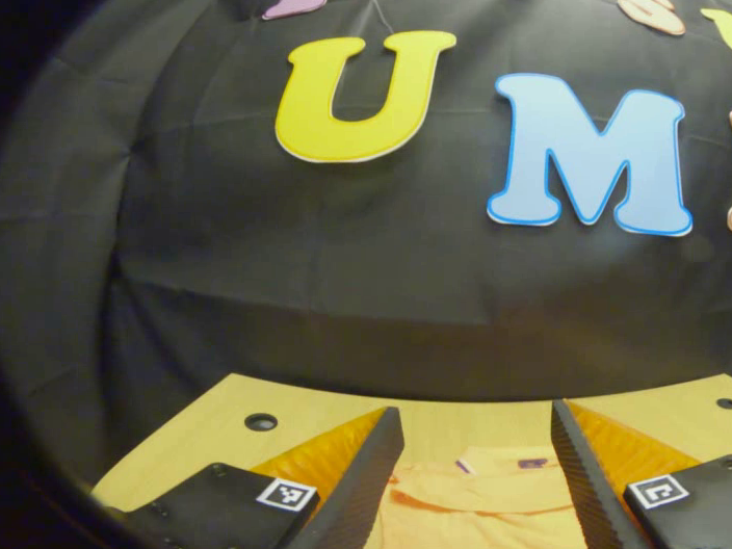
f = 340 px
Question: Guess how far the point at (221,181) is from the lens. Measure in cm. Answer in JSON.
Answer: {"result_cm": 61.8}

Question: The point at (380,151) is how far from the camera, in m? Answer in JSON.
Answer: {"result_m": 0.542}

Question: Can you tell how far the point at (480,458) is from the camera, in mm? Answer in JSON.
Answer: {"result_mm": 387}

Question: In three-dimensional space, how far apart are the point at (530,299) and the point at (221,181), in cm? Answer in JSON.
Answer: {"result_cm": 64.1}

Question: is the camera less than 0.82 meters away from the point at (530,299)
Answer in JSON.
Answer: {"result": true}

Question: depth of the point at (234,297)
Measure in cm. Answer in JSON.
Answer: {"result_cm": 63.3}

